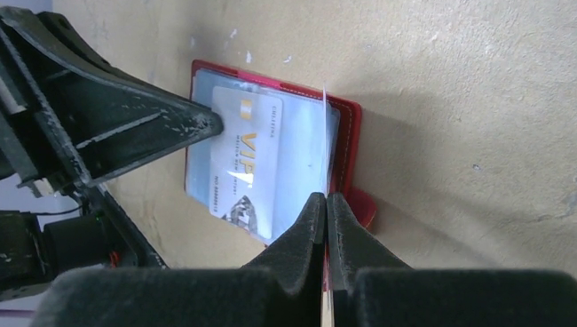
I'd like the distance from the camera to the spot at pixel (541, 123). Answer in inches. Round it. Leave out the unit.

5

What's the range from the camera to the spot at pixel (37, 160) (inches)? Round it. Leave out the unit.

9

Please compare the spot at pixel (290, 159) and the spot at pixel (132, 184) and say which is nearer to the camera.

spot at pixel (290, 159)

the depth at the spot at pixel (328, 41) (inches)? Round it. Leave out the unit.

7

